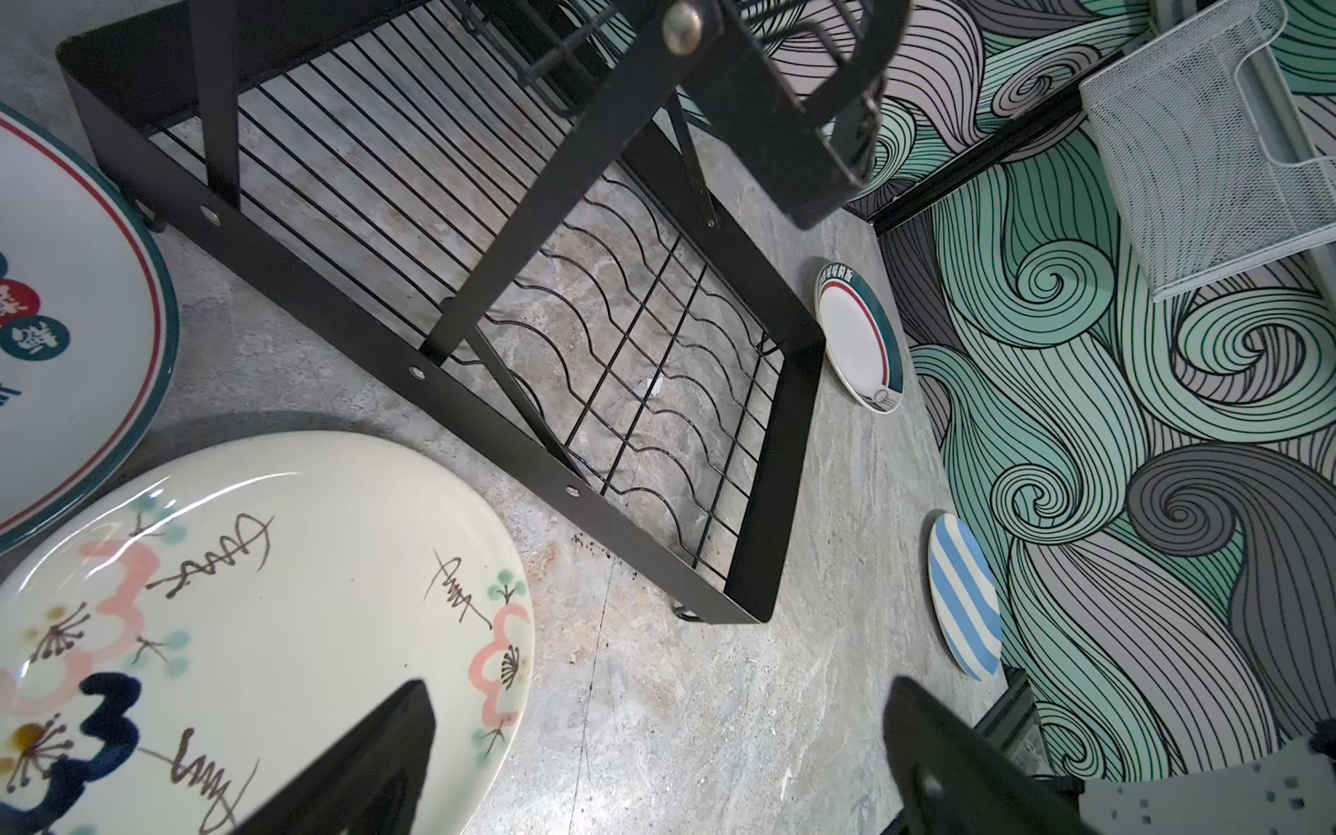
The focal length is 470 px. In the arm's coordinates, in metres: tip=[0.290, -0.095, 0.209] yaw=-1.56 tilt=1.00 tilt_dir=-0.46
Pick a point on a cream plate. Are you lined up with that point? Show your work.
Cream plate: at (252, 614)
Where the gripper would land, going straight down: (432, 660)
Offset right in the picture ≈ -0.078 m
Offset up in the picture ≈ 0.020 m
Picture right, in the arm's axes = (cos(yaw), sin(yaw)) = (cos(-1.56), sin(-1.56)) = (0.011, -1.000)
Picture up, in the arm's axes = (-sin(yaw), cos(yaw)) = (1.000, 0.011)
Move = offset right × picture right + offset up × picture up = -0.078 × (0.011, -1.000) + 0.020 × (1.000, 0.011) = (0.019, 0.078) m
New position = tip + move = (0.290, -0.095) + (0.019, 0.078) = (0.309, -0.017) m
Length of the move = √(0.019² + 0.078²) = 0.080 m
Lined up (within 0.02 m)? 0.080 ≥ 0.02, so no
